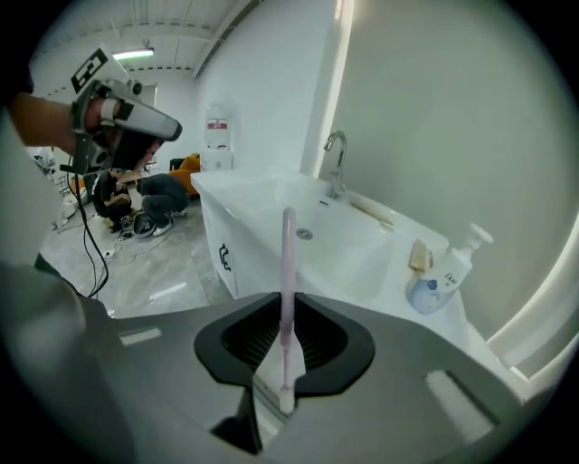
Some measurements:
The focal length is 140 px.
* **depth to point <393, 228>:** 426 mm
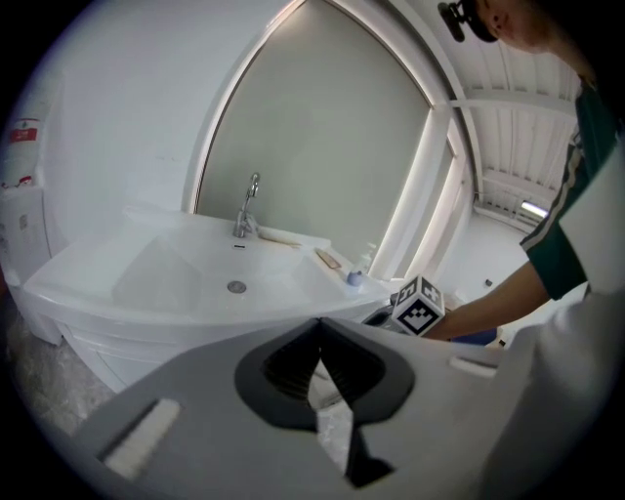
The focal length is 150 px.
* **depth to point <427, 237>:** 1929 mm
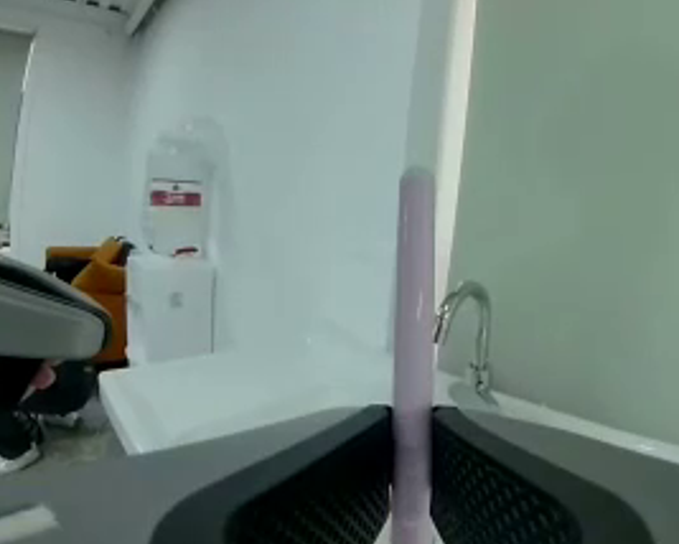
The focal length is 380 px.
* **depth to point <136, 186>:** 2992 mm
